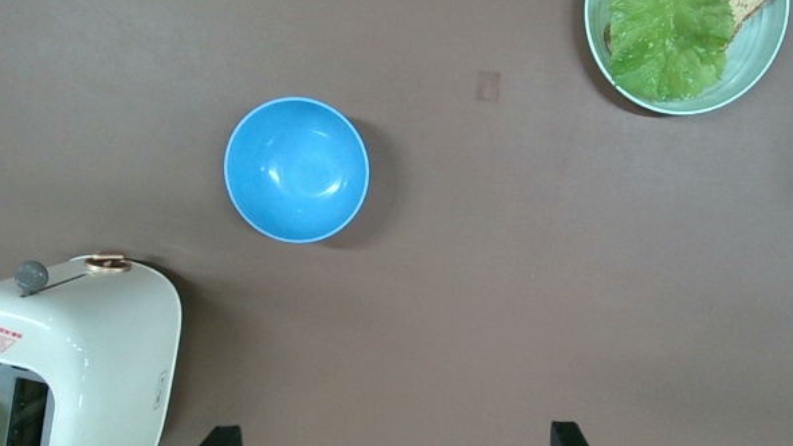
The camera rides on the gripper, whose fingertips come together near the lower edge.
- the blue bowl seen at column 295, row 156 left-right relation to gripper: left
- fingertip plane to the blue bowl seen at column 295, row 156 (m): 0.376
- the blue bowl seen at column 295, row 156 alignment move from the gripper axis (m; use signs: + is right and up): -0.129, 0.111
